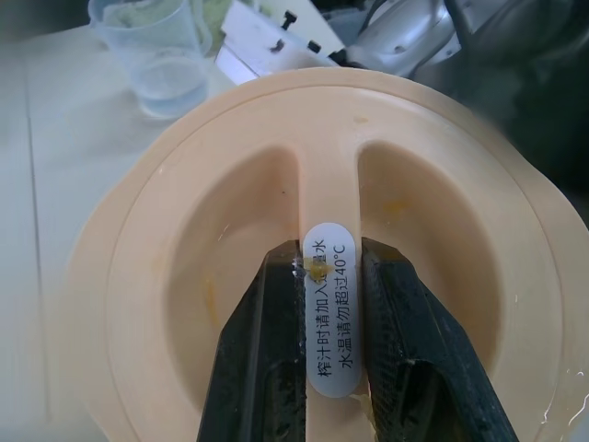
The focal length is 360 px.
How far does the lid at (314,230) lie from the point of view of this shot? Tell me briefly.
The camera sees the lid at (314,230) at a depth of 0.091 metres.
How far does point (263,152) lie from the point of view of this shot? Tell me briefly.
The camera sees point (263,152) at a depth of 0.106 metres.
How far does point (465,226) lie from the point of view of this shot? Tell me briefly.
The camera sees point (465,226) at a depth of 0.103 metres.
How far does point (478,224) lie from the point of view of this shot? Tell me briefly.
The camera sees point (478,224) at a depth of 0.100 metres.
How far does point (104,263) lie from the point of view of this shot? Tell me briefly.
The camera sees point (104,263) at a depth of 0.098 metres.
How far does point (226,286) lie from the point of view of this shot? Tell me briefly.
The camera sees point (226,286) at a depth of 0.117 metres.
